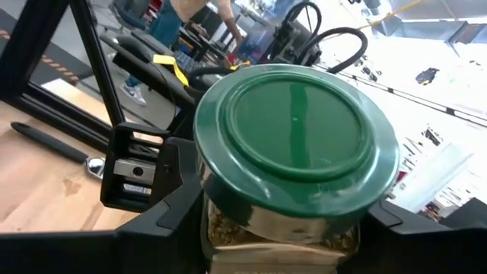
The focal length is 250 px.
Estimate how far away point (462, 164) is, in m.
2.542
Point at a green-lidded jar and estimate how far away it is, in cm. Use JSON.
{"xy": [294, 137], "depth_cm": 6.2}
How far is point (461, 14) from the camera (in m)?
3.000
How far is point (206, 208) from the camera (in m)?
0.082
